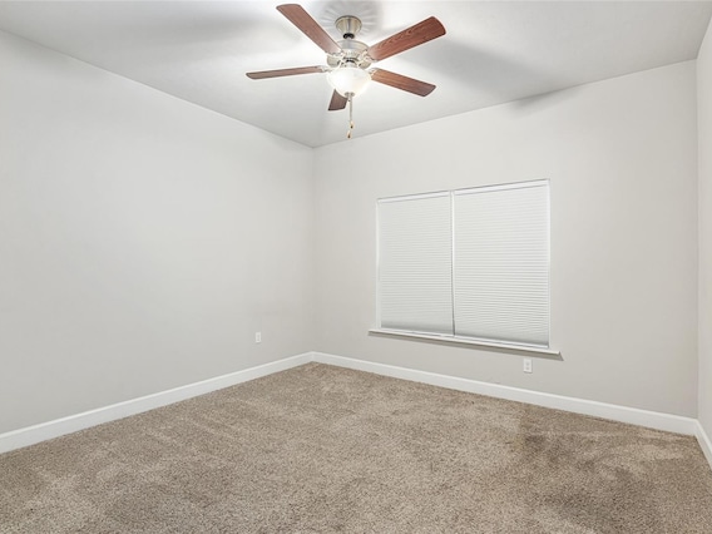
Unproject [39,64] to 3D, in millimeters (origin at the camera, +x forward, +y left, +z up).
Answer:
(2696, 2135, 1366)

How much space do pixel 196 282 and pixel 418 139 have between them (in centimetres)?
261

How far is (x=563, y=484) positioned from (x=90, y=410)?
10.5 feet

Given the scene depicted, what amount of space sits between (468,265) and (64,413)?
11.4ft

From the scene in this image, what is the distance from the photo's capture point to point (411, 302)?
165 inches

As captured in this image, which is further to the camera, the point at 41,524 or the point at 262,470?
the point at 262,470

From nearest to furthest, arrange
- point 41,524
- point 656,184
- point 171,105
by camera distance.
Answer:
point 41,524 < point 656,184 < point 171,105

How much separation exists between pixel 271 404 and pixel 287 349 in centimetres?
116

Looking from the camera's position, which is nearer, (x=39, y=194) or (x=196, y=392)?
(x=39, y=194)

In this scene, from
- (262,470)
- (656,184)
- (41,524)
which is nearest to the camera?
(41,524)

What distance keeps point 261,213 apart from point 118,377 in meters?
2.03

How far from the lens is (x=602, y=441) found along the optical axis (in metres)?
2.65

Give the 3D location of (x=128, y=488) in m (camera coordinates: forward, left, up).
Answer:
(2.15, 1.23, -1.19)

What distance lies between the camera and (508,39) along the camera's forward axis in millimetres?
2537

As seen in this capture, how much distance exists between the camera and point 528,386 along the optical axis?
343cm

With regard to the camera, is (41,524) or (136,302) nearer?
(41,524)

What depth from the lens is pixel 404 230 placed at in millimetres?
4238

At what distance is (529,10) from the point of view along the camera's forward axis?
2.25 meters

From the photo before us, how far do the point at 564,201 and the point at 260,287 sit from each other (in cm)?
305

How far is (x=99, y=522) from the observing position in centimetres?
187

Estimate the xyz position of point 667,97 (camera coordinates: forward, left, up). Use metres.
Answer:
(2.82, -2.26, 1.23)

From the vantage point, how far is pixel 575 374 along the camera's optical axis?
321 cm

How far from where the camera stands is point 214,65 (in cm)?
291
